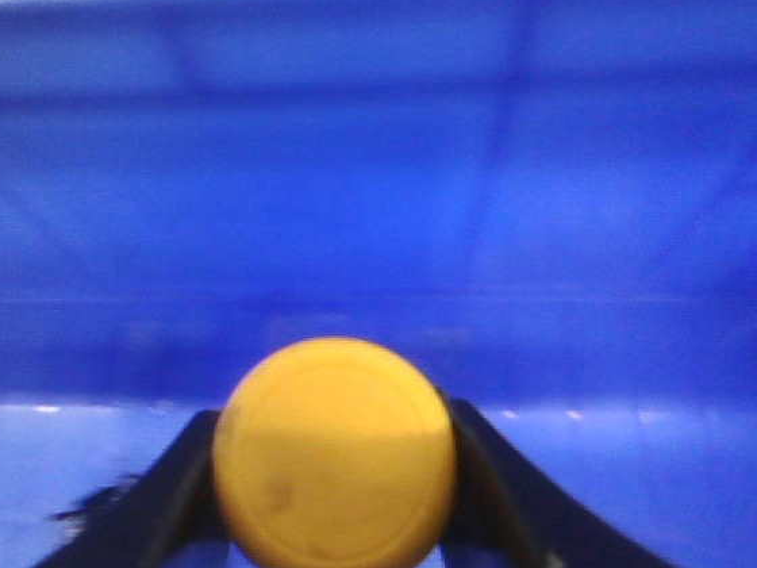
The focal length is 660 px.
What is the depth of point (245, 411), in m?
0.10
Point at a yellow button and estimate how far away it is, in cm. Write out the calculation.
Location: (334, 457)
Edge pixels: (214, 466), (454, 466)
Apparent span = 454 - 214 = 240 px
Physical span ≈ 3.5 cm
Depth = focal length · physical span / apparent span = 660 · 3.5 / 240 = 9.6 cm
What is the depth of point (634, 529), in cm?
21.5
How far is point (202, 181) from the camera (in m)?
0.19
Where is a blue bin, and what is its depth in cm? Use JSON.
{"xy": [169, 173], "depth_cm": 19.2}
